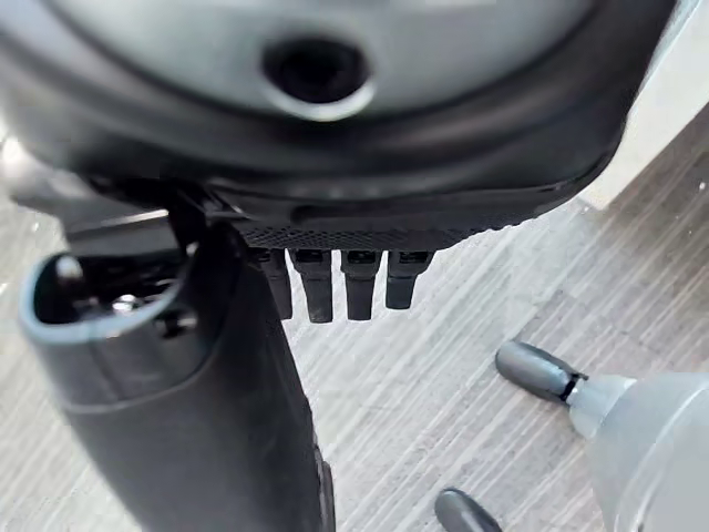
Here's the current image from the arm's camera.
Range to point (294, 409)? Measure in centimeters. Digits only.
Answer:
8.2
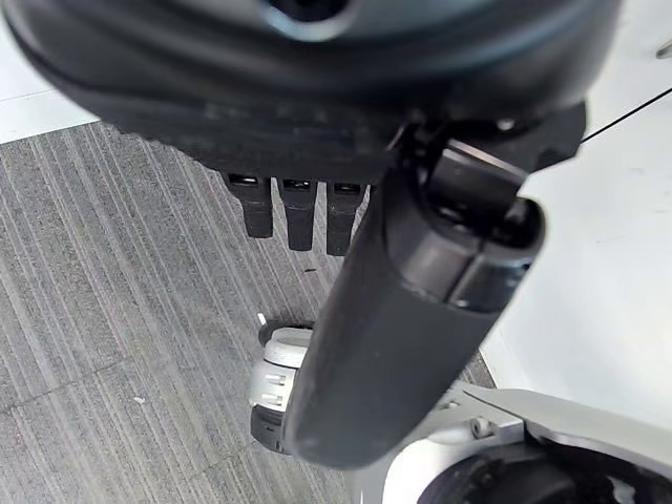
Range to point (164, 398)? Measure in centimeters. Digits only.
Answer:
56.8
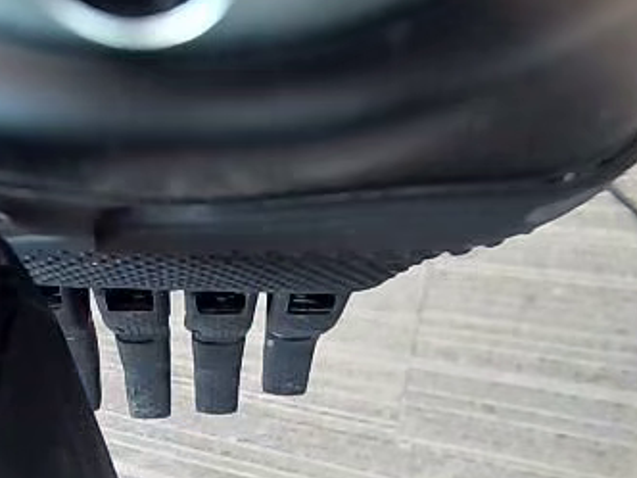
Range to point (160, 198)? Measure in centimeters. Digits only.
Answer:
6.1
